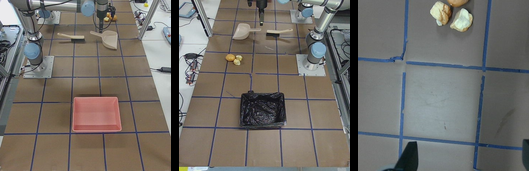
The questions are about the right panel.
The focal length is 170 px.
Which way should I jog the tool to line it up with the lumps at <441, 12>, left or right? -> left
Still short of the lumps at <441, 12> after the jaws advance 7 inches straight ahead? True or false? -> true
